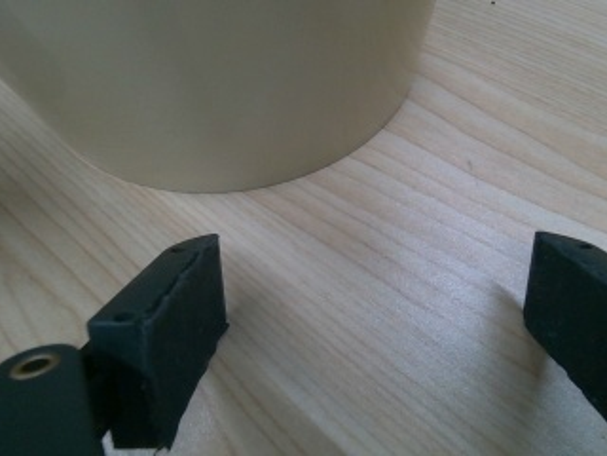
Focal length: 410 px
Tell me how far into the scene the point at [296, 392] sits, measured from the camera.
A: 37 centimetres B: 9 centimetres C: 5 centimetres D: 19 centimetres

B

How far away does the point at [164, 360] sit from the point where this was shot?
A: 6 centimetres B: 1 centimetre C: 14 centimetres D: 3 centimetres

A

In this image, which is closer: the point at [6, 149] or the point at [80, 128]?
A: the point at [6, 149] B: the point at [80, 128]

B

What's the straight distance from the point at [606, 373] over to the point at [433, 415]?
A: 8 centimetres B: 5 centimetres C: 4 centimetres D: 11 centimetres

C

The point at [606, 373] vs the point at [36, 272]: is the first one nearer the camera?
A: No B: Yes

B

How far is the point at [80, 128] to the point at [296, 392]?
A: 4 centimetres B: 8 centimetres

B

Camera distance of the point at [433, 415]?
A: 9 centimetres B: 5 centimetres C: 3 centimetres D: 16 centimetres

A

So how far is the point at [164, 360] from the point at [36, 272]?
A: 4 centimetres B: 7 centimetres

B

